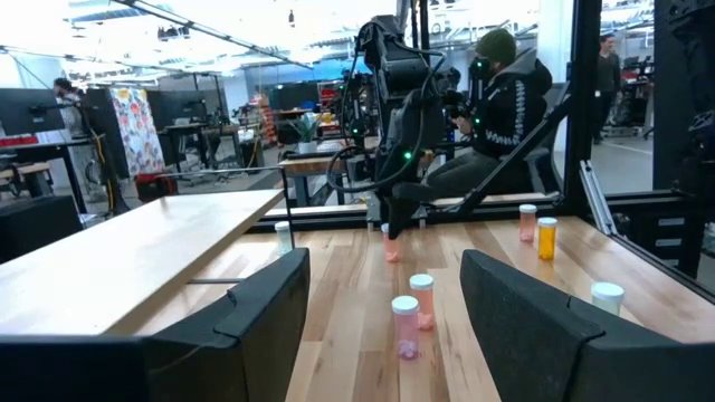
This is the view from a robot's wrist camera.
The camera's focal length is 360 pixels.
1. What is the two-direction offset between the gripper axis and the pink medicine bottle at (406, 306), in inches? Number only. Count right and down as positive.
1.4, 6.4
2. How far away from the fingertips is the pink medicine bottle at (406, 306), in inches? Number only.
10.4
